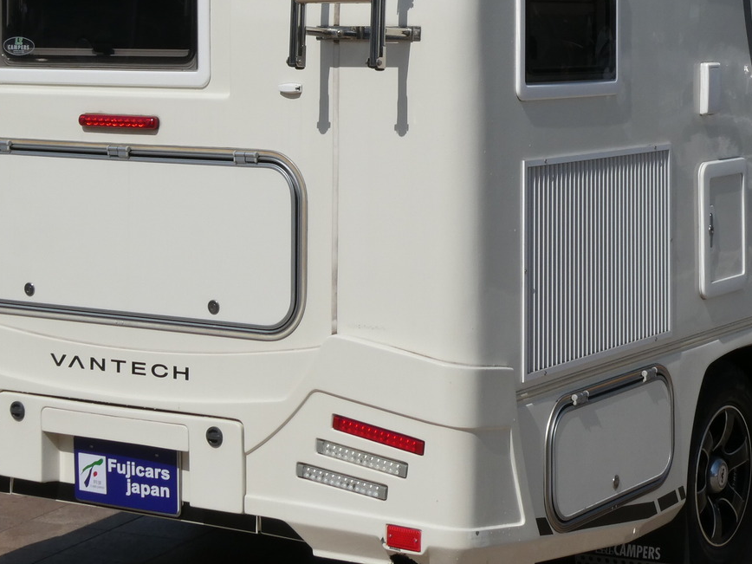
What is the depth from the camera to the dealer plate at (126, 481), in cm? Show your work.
Edge pixels: (74, 468), (178, 484)
Real span parallel to the image plane ≈ 26.3 cm
Span in the image = √((178 − 74)² + (484 − 468)²) = 105 px
Focal length ≈ 2000 px
Distance from the camera = focal length × real span / span in the image = 2000 × 26.3 / 105 = 501.0 cm
